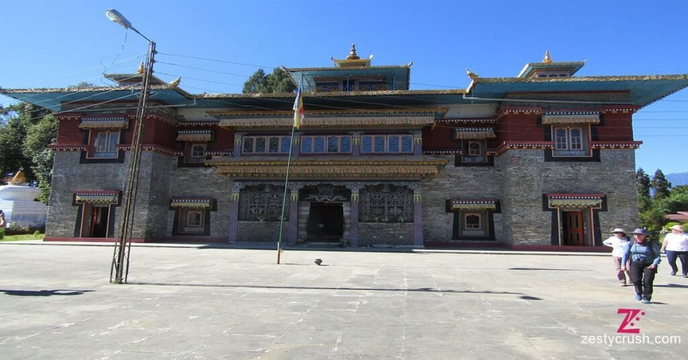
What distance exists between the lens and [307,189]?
68.9 ft

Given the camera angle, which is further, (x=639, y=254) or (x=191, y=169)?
(x=191, y=169)

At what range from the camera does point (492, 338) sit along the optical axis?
4.58m

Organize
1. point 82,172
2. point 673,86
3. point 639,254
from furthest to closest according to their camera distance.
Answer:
point 82,172 > point 673,86 > point 639,254

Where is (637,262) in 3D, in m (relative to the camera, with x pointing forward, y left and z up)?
(6.75, -5.32, -1.49)

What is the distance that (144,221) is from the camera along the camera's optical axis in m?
20.4

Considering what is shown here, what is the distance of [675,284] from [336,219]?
727 inches

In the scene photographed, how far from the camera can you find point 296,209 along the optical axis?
2047 centimetres

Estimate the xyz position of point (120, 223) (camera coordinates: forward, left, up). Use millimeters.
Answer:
(9570, 5735, -1130)

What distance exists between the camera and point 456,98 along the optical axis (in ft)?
67.9

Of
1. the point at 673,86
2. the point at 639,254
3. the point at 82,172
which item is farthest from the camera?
the point at 82,172

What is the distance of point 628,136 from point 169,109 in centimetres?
2504

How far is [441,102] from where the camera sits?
21281mm

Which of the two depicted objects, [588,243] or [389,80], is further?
[389,80]

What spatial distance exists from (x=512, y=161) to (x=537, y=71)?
6.77 metres

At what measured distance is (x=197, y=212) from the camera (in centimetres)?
2272

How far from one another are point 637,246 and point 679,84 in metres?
16.2

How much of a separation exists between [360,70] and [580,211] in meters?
14.4

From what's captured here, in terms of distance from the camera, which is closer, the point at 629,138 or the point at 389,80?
the point at 629,138

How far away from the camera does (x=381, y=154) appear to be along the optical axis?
20375 millimetres

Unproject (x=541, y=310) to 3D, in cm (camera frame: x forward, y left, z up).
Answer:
(602, -320, -211)

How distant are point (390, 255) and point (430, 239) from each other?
543 cm

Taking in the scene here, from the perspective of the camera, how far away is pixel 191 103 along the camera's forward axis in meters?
22.3
